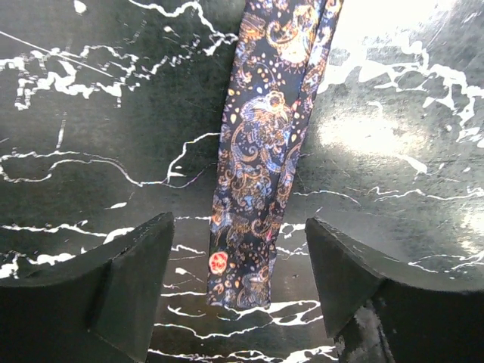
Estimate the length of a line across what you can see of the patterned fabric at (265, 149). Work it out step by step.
Actual size ≈ 4.0 cm
Edge pixels: (220, 139), (298, 157)
Size in the image = √((298 − 220)² + (157 − 139)²) = 80 px
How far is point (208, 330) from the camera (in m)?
0.22
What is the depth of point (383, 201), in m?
0.17
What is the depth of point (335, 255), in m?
0.11
